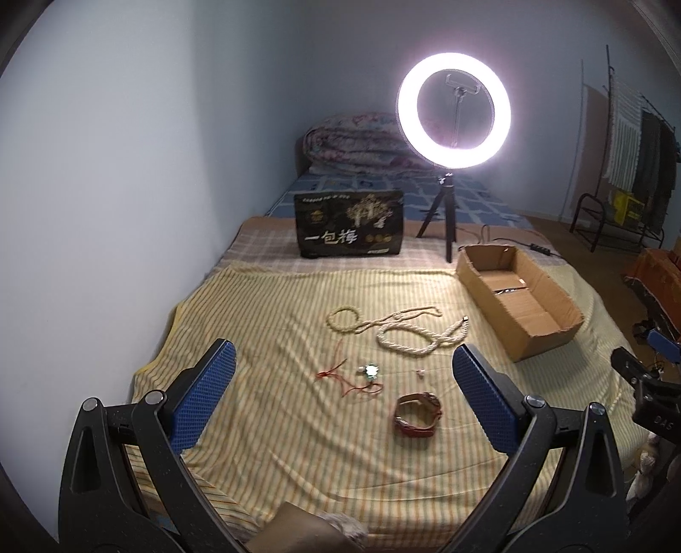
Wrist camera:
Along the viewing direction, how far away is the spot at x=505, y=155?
about 156.8 cm
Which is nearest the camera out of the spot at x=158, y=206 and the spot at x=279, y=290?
the spot at x=158, y=206
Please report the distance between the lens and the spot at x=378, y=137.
about 116.6 cm
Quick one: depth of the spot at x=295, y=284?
about 49.7 cm
